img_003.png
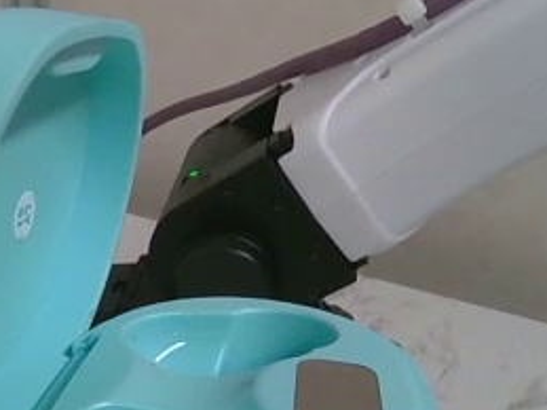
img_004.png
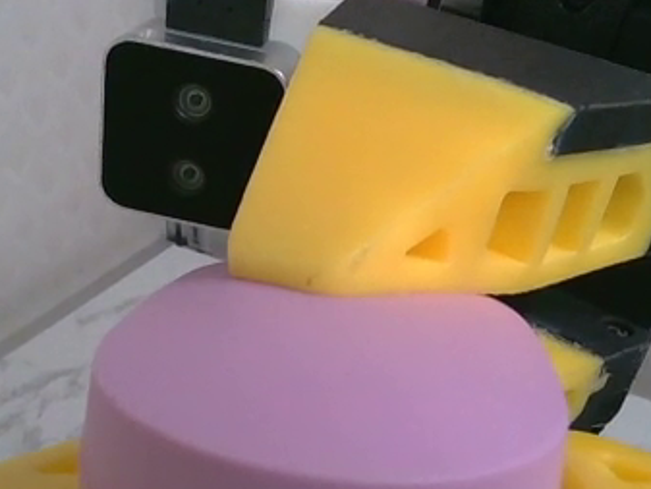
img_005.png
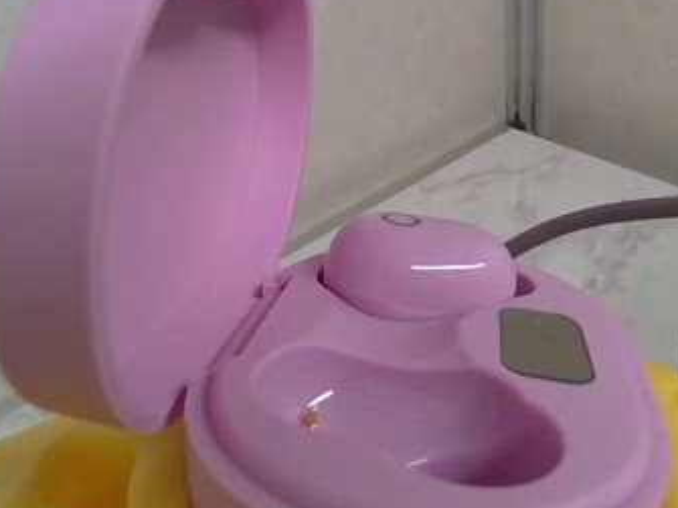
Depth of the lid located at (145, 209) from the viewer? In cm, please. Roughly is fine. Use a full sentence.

From where the picture was taken, the lid located at (145, 209) is about 7 cm away.

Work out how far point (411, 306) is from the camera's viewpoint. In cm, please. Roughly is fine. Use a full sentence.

The distance between the lens and point (411, 306) is 8 cm.

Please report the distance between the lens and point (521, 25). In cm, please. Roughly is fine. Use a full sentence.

Measured from the camera, point (521, 25) is 89 cm away.

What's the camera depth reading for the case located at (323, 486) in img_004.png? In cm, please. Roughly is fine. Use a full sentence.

Relative to the camera, the case located at (323, 486) in img_004.png sits at a depth of 5 cm.

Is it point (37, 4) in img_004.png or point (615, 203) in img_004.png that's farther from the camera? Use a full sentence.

Between point (37, 4) in img_004.png and point (615, 203) in img_004.png, the one lying at greater depth is point (37, 4) in img_004.png.

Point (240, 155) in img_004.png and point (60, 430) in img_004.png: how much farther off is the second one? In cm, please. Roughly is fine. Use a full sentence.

Taking point (240, 155) in img_004.png as the reference, point (60, 430) in img_004.png is farther away by 44 cm.

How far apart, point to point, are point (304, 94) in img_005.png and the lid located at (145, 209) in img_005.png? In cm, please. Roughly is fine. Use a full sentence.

The segment joining point (304, 94) in img_005.png and the lid located at (145, 209) in img_005.png has a length of 3 cm.

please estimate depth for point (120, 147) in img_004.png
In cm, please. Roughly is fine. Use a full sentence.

The estimated depth of point (120, 147) in img_004.png from the camera is 17 cm.

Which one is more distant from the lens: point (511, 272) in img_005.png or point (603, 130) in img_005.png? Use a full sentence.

Of point (511, 272) in img_005.png and point (603, 130) in img_005.png, the camera is farther from point (603, 130) in img_005.png.

